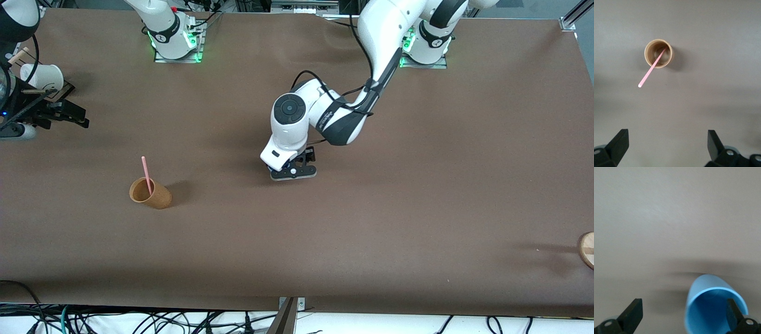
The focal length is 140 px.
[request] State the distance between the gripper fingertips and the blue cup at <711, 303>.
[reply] 11.7cm
